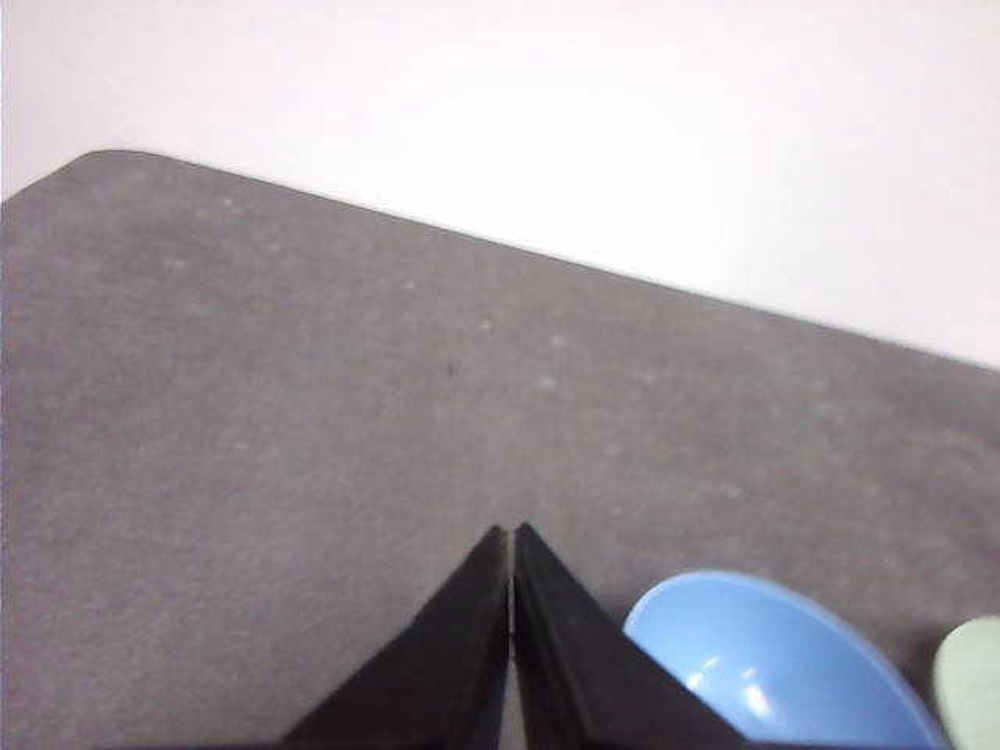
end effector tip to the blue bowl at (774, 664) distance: 10.4 inches
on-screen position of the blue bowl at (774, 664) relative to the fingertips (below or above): below
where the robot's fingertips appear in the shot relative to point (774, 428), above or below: below
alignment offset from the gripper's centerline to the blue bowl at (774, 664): 4.8 inches right, 6.8 inches down
